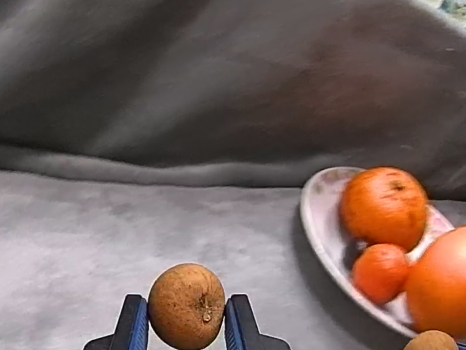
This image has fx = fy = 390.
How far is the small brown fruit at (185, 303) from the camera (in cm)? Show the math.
Real span ≈ 2.7 cm
Endpoints: (178, 349), (193, 263)
Span in pixels = √((193 - 178)² + (349 - 263)²) = 87 px
Depth = focal length · real span / span in pixels = 390 · 2.7 / 87 = 12.1 cm
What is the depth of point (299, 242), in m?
0.275
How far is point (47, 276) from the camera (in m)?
0.197
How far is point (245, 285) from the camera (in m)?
0.232
